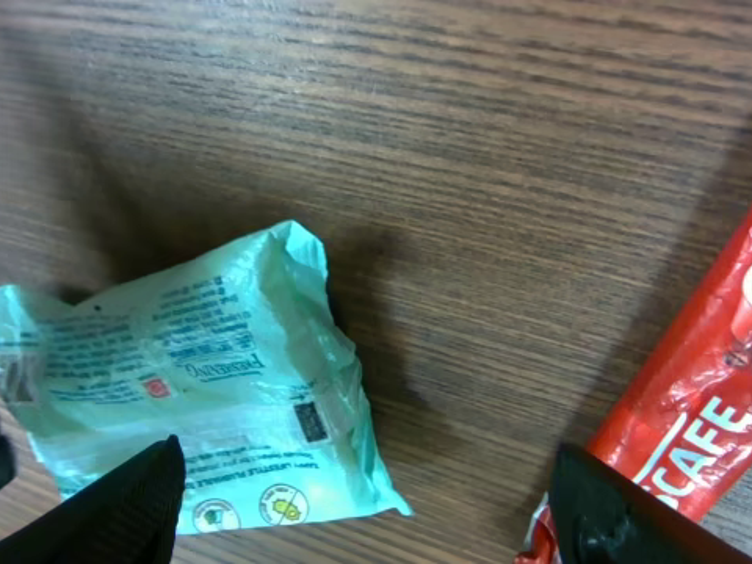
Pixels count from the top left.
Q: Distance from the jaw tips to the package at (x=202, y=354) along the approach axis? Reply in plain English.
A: Depth-wise, along the approach, the package at (x=202, y=354) lies in front of the fingers by 0.026 metres.
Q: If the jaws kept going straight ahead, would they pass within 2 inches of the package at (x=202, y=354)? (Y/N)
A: Y
